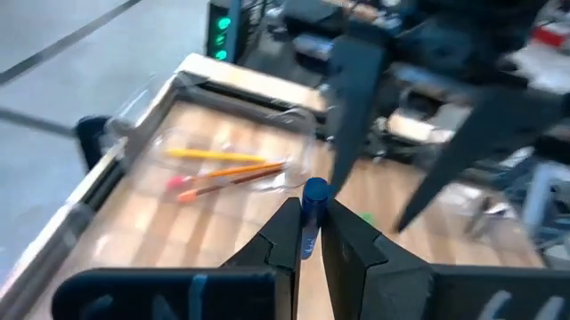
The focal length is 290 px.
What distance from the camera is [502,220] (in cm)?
56.2

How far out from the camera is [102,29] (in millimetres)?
2223

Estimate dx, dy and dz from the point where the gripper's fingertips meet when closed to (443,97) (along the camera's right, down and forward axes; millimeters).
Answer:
(88, -60, 70)

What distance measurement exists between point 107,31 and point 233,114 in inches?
90.07

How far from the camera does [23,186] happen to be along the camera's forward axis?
47.40 inches

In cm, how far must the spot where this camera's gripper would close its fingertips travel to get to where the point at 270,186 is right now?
36.6

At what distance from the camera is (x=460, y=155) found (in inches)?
6.16

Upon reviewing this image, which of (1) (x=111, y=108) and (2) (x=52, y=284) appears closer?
(2) (x=52, y=284)

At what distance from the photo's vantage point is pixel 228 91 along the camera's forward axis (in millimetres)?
604

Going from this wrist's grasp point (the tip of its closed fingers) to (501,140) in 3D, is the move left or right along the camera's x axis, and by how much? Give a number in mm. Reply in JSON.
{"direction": "right", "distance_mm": 107}

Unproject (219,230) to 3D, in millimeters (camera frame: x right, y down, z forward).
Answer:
(-93, 94, 398)

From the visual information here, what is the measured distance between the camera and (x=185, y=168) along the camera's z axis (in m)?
0.45

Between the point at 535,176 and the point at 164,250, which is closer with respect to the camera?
the point at 164,250

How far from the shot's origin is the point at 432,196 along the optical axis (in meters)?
0.16

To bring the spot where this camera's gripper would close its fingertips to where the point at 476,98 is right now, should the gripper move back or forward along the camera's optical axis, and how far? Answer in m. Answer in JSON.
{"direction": "forward", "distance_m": 0.047}

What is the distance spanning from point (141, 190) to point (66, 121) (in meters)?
1.51

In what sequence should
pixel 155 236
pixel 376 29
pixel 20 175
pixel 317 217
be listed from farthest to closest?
pixel 20 175 > pixel 155 236 > pixel 376 29 > pixel 317 217

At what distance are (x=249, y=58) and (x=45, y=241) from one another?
80.71 inches

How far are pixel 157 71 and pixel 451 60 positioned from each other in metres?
2.20

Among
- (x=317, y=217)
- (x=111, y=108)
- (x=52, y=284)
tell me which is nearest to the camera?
(x=317, y=217)

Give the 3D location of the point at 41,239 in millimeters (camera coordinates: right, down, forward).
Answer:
(-278, 87, 323)

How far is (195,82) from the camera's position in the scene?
23.37 inches

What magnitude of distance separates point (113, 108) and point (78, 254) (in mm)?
1622

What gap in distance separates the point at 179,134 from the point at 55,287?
272 millimetres

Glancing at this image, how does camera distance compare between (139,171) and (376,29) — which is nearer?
(376,29)

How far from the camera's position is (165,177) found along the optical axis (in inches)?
16.91

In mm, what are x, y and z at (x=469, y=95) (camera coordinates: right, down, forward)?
(103, -38, 160)
